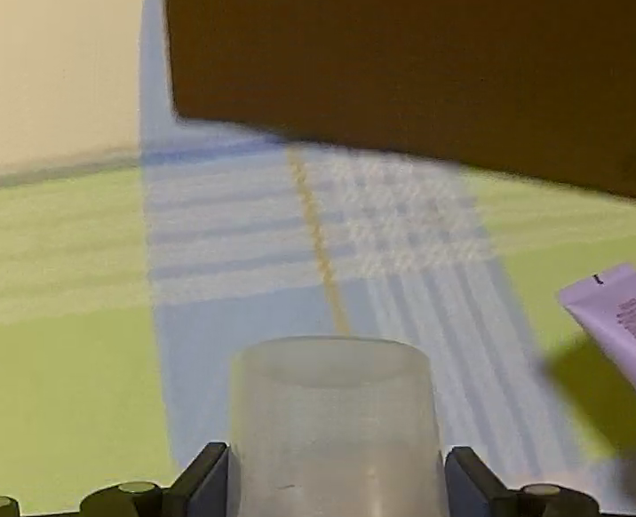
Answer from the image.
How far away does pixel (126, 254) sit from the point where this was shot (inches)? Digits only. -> 10.4
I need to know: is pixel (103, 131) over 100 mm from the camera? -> yes
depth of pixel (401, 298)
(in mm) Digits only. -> 261
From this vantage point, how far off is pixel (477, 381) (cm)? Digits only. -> 24.3
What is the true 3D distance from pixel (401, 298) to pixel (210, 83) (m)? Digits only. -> 0.125
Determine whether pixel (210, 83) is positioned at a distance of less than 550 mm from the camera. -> yes
